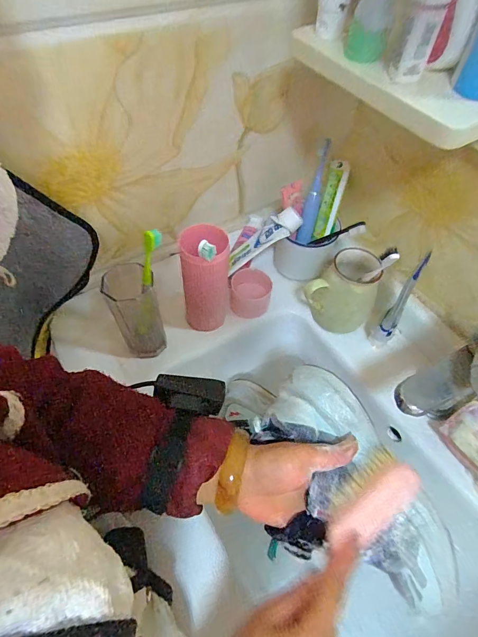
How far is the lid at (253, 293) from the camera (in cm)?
57.0
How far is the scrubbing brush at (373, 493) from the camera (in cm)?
31.6
